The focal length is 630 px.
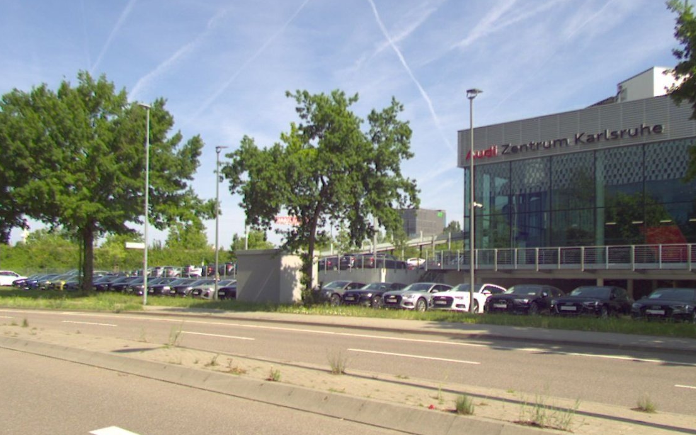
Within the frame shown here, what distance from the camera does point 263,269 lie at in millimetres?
31626

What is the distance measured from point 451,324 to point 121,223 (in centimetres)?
2383

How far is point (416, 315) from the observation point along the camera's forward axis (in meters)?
21.4

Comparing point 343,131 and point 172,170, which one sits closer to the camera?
point 343,131

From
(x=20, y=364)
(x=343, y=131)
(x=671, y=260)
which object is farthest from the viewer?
(x=671, y=260)

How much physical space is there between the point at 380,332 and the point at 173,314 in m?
11.0

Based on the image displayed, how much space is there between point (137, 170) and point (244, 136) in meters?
14.7

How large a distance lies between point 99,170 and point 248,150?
50.7ft

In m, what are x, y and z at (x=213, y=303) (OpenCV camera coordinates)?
(-6.75, 4.21, 31.39)

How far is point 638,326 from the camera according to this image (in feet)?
54.6

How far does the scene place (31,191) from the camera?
3435 cm

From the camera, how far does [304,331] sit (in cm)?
1791

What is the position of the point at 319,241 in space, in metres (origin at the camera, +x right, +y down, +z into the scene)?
(-1.21, 1.03, 27.10)

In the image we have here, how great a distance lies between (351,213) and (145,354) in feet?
51.3

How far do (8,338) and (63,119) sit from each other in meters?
25.9

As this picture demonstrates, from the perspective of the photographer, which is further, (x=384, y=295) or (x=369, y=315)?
(x=384, y=295)

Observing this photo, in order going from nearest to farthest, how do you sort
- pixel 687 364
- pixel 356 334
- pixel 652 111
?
pixel 687 364, pixel 356 334, pixel 652 111

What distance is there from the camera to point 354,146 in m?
24.3

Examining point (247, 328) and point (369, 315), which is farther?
point (369, 315)

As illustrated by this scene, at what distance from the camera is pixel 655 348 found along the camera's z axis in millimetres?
13426

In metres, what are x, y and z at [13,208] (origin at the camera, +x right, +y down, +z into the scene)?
(-20.10, -0.49, 38.00)

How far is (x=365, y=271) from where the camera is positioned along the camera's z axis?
158 feet

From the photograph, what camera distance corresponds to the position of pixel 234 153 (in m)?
24.8
